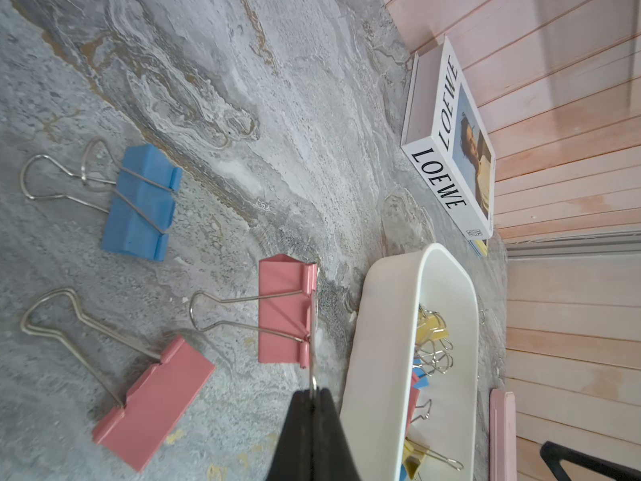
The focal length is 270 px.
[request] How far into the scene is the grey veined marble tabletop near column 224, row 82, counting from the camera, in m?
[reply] About 0.182 m.
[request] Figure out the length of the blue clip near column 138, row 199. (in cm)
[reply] It measures roughly 5.0 cm.
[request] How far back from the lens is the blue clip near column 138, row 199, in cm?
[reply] Roughly 12.7 cm.
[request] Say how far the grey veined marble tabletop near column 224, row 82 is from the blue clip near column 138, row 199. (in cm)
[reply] Just about 10.2 cm.
